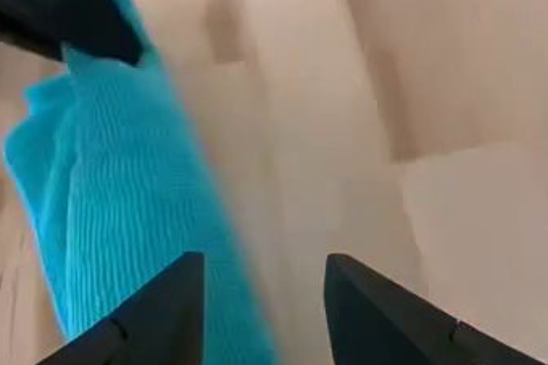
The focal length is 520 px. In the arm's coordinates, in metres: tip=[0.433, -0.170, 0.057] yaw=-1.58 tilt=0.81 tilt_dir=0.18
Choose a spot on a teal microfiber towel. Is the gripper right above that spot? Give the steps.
Teal microfiber towel: pixel (102, 151)
Going straight down, the gripper lands at: (300, 335)
Offset right in the image ≈ -0.053 m
Offset up in the image ≈ 0.051 m
Image right, in the arm's axes = (cos(yaw), sin(yaw)) = (cos(-1.58), sin(-1.58)) = (-0.009, -1.000)
Image up, in the arm's axes = (-sin(yaw), cos(yaw)) = (1.000, -0.009)
Move = offset right · image right + offset up · image up = -0.053 · (-0.009, -1.000) + 0.051 · (1.000, -0.009) = (0.051, 0.053) m
New position = tip + move = (0.433, -0.170) + (0.051, 0.053) = (0.484, -0.117) m
Distance to move = √(0.051² + 0.053²) = 0.074 m
Lined up (within 0.02 m)? 0.074 ≥ 0.02, so no
